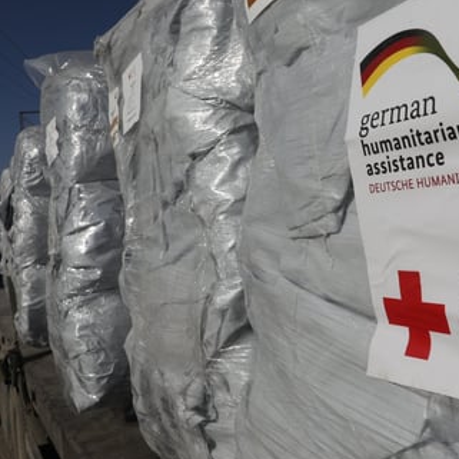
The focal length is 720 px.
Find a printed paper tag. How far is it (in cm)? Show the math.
Pixel: (132, 93)
Endpoints: (126, 132), (136, 55)
Size in the image = √((136 − 126)² + (132 − 55)²) = 78 px
Actual size ≈ 26.0 cm
Distance = focal length × actual size ÷ size in the image = 720 × 26.0 ÷ 78 = 240.0 cm
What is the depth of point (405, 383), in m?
1.257
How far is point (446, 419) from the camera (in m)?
1.208
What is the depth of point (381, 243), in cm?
129.1
